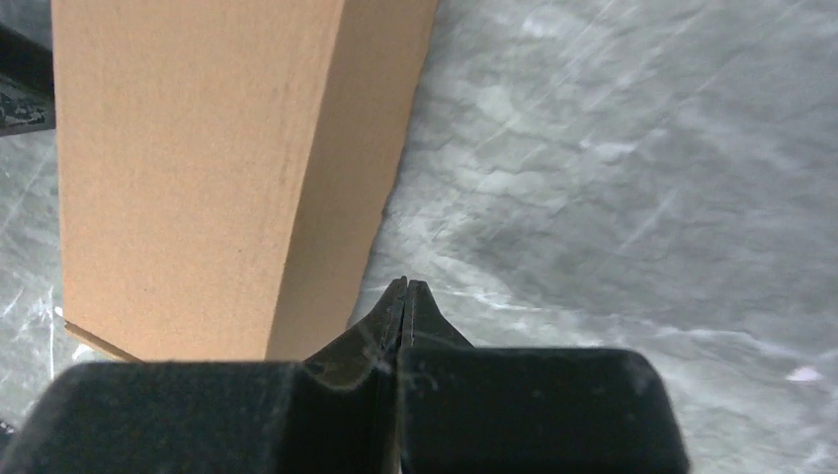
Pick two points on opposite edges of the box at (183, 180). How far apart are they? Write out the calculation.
Physical size ≈ 11.7 cm
Opposite edges: (59, 180), (392, 180)
Apparent size = 392 − 59 = 333 px
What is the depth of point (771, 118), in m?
0.13
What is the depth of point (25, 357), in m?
0.28
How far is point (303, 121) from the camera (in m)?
0.12
